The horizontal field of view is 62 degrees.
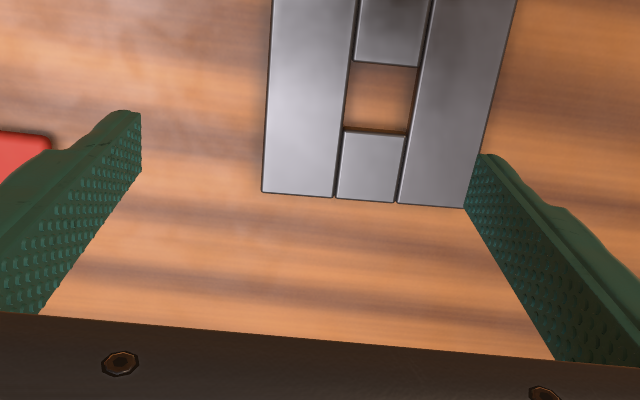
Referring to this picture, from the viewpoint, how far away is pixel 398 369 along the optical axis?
0.249 ft

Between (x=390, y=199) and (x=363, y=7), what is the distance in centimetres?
10.1

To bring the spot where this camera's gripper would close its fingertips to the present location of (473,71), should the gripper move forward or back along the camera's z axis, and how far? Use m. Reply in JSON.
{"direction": "forward", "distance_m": 0.054}

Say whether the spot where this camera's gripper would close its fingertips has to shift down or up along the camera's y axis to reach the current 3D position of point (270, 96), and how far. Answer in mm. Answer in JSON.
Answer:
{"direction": "up", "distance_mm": 37}

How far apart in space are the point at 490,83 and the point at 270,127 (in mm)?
112

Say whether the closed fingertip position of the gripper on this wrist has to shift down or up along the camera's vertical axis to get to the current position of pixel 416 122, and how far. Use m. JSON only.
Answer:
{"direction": "up", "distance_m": 0.025}

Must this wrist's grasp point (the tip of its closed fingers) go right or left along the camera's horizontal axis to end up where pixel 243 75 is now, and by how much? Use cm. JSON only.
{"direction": "left", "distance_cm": 3.5}

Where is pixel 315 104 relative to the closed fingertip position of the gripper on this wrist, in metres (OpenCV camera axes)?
(0.002, -0.033, 0.059)

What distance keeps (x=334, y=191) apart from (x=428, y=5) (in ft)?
0.343

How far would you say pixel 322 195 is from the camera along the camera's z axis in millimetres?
289

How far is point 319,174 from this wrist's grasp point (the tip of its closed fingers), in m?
0.075

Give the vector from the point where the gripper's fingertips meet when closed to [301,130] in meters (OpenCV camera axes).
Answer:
(-0.005, -0.021, 0.064)

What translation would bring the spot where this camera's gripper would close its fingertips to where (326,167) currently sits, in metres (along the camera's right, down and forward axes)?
(0.007, -0.002, 0.074)

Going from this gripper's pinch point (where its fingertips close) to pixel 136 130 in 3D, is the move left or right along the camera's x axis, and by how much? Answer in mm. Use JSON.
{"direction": "left", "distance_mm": 63}

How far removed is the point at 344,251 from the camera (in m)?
0.314

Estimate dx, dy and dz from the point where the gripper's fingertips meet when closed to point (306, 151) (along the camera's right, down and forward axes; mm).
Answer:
(-3, -10, 70)

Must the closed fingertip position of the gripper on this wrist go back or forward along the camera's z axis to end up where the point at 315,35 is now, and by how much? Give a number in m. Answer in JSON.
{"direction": "forward", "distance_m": 0.044}

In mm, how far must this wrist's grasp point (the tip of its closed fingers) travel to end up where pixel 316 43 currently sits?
75

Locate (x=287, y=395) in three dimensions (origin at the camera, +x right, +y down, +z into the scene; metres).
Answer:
(-0.004, 0.025, 0.069)

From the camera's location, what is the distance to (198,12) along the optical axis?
254 mm
